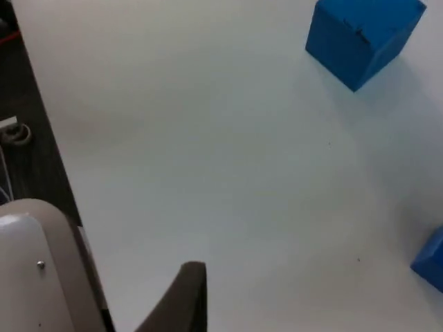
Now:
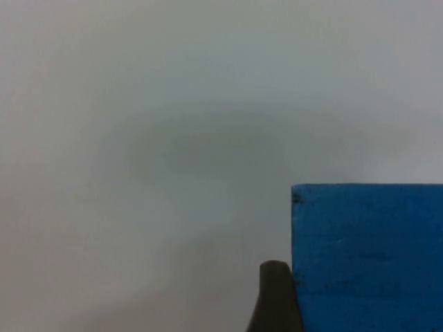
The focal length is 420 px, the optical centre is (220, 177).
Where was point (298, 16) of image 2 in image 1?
out of view
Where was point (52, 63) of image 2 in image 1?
[141, 19]
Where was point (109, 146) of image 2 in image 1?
[172, 50]
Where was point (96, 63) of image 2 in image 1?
[161, 14]
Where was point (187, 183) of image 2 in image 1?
[214, 61]
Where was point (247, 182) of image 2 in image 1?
[247, 55]
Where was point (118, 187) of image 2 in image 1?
[179, 67]
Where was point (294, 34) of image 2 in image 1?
out of view
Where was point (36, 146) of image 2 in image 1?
[139, 55]
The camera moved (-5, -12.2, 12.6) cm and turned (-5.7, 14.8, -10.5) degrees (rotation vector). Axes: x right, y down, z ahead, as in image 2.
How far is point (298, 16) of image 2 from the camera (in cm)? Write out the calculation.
In image 1: out of view, so can't triangulate
Depth by eye ≈ 18.7 cm
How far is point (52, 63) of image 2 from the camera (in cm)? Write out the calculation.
In image 1: (141, 19)
Lens distortion: small
Without the rotation = (141, 19) rotated by (5.7, -14.8, 10.5) degrees = (53, -70)
Shift in y = -70 − 63 = -133 px
Pixels from centre = -70 − 177 = -247 px
Depth = (focal length × move down − pixels from centre × move ahead) ÷ shift = (420 × (-12.2) − (-247) × 12.6) ÷ (-133) = (-5124 − (-3112.2)) ÷ (-133) = -2011.8 ÷ (-133) = 15.1 cm
